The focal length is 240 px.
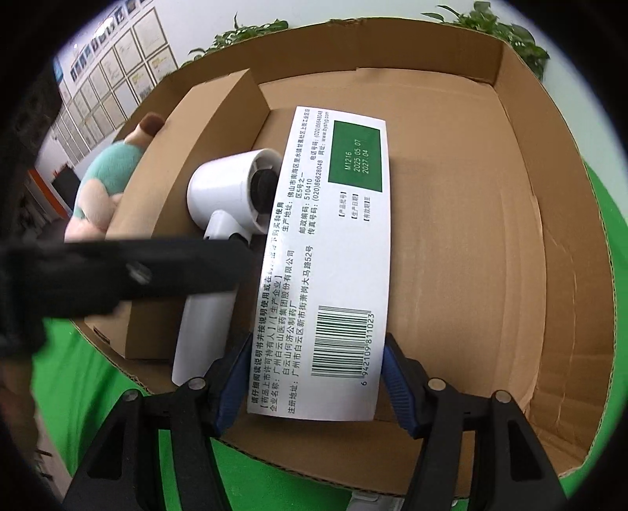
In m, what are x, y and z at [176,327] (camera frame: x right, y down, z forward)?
(-0.108, 0.047, 0.156)

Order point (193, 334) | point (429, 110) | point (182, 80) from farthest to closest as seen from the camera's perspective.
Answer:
point (182, 80), point (429, 110), point (193, 334)

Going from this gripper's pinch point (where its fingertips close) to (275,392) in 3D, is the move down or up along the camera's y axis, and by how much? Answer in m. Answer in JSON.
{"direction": "down", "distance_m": 0.024}

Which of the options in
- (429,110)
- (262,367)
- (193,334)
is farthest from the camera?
(429,110)

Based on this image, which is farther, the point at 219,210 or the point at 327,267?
the point at 219,210

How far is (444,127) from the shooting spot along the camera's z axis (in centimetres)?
17.9

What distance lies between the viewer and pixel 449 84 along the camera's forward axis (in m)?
0.19

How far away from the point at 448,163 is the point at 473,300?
0.378 ft

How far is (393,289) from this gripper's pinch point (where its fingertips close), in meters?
0.06

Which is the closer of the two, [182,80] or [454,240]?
[454,240]

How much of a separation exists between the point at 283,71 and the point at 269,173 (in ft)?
0.77

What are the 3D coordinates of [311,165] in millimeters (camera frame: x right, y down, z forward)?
(-4, -59, 133)

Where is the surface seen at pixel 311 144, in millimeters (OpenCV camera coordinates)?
(-4, -76, 137)

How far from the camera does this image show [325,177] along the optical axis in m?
0.13

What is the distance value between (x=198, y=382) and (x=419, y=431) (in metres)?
0.08

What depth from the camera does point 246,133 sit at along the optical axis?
0.674 feet

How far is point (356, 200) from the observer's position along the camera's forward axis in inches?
5.09

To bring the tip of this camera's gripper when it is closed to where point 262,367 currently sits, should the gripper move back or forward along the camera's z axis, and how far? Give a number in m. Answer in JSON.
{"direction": "back", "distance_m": 0.025}

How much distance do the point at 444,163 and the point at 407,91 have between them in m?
0.11

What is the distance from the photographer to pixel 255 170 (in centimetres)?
14.8

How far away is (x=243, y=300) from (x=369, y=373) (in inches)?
4.15

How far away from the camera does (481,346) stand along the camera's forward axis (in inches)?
4.96

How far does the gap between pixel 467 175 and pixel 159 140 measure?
0.29 meters

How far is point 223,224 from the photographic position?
5.76 inches

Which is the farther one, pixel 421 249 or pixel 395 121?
pixel 395 121

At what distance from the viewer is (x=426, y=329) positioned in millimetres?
140

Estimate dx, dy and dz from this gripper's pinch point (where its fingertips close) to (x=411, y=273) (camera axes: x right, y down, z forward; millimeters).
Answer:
(63, -31, 23)
